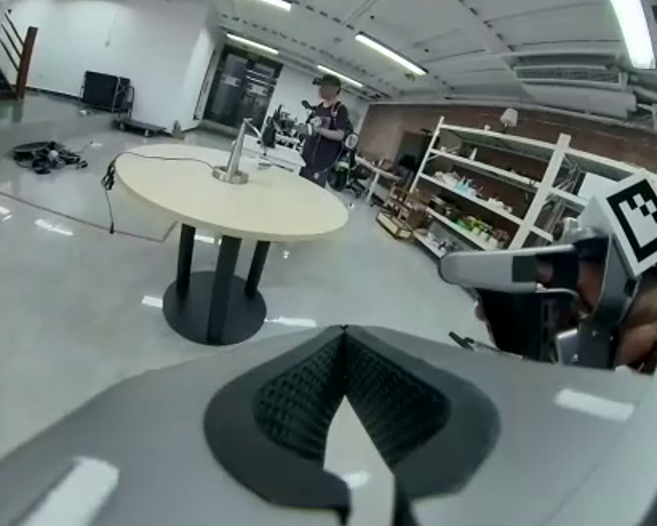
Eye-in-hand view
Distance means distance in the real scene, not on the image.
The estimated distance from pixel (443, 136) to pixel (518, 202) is 1.79 m.
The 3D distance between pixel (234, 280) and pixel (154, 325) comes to 0.57 m.
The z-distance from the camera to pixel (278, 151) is 2.08 m.
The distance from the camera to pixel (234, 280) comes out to 1.55 m.
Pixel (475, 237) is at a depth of 2.80 m.
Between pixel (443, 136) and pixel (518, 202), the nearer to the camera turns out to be pixel (518, 202).
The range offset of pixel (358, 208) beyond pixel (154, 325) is 3.25 m.
